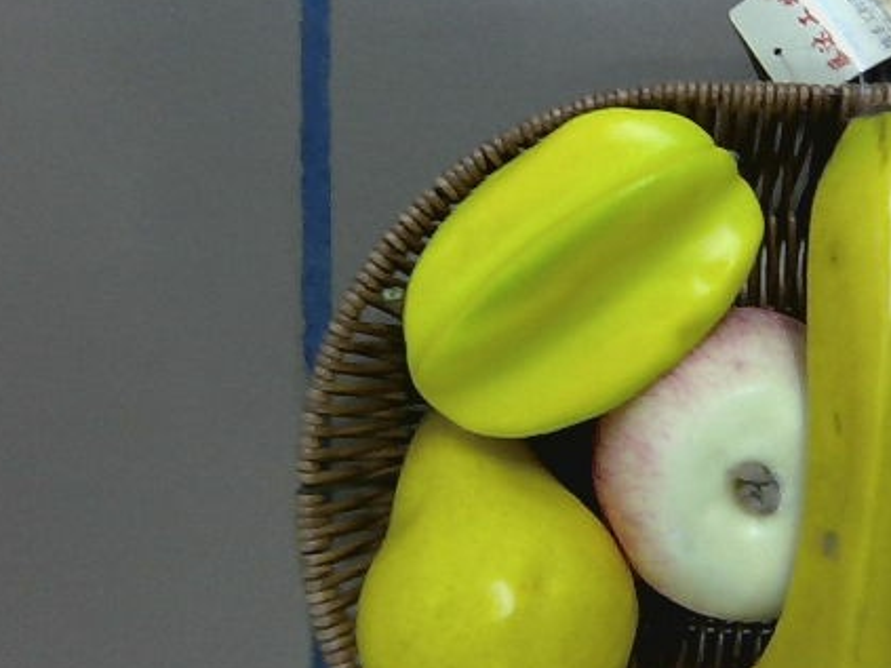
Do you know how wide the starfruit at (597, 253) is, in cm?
Approximately 7.0 cm.

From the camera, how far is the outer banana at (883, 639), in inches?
Estimated at 8.2 in.

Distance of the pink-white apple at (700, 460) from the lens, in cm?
23.9 cm from the camera.

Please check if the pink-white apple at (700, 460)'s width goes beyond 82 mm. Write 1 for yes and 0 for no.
0

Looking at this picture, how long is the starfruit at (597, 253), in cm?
Somewhere around 10.3 cm.

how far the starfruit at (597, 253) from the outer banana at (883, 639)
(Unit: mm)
It's about 106 mm.

